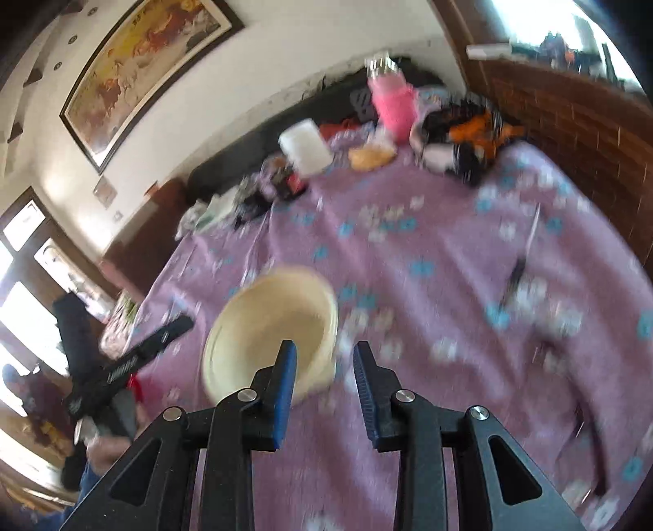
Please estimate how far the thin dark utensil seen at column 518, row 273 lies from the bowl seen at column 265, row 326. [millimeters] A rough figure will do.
~234mm.
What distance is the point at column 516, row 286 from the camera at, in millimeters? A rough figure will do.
~168mm.
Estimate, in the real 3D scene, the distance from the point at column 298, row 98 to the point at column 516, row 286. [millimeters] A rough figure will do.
~1750mm.
